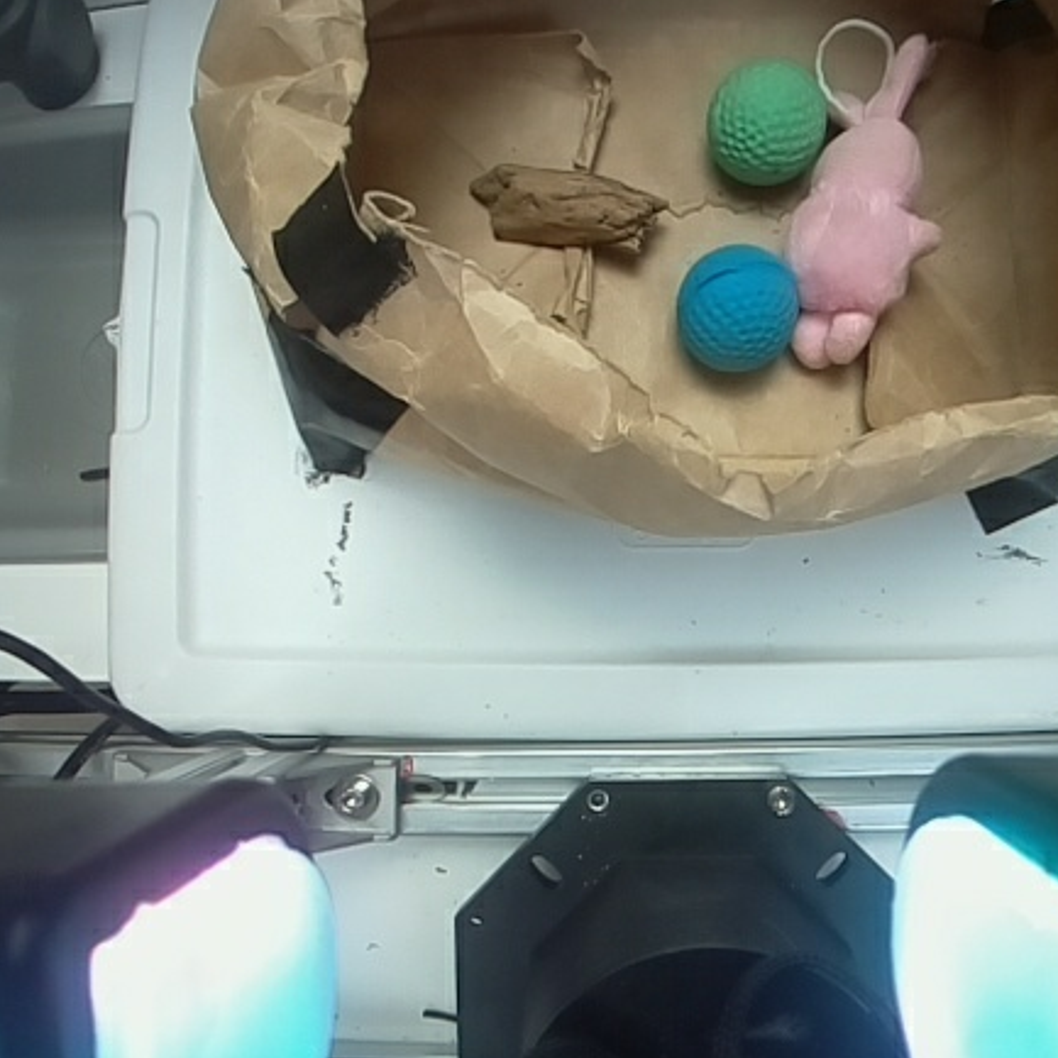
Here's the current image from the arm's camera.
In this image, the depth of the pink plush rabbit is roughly 25.0 centimeters.
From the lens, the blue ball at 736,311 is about 25.7 centimeters away.
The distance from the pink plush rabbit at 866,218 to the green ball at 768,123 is 4.8 centimeters.
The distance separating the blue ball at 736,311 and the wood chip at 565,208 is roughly 7.2 centimeters.
